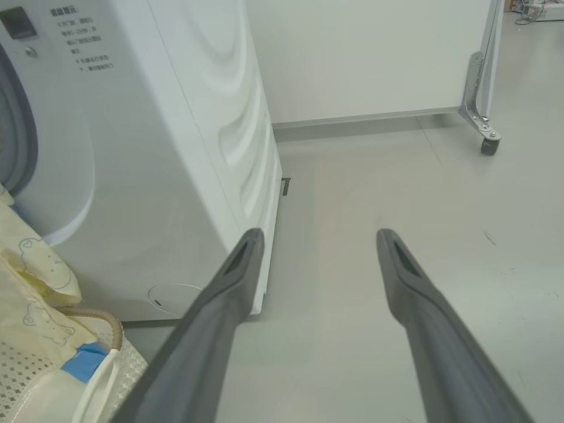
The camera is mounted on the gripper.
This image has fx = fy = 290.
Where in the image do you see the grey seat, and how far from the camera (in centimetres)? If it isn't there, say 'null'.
null

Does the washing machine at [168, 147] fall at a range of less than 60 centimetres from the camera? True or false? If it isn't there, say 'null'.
True.

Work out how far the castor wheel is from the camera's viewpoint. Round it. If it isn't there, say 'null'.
About 76 centimetres.

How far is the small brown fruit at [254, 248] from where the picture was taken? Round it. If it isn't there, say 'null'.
null

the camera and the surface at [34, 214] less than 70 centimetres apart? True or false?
True.

